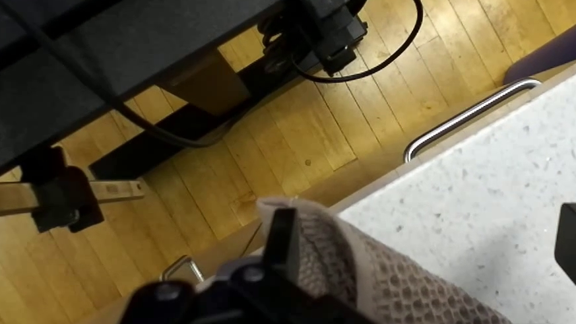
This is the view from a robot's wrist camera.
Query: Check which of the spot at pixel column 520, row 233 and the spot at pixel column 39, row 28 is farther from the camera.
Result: The spot at pixel column 39, row 28.
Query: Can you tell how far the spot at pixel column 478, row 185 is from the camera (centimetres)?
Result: 18.8 centimetres.
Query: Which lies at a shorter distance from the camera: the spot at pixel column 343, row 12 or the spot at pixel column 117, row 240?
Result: The spot at pixel column 343, row 12.
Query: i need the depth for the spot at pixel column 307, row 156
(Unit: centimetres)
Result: 106.0 centimetres.
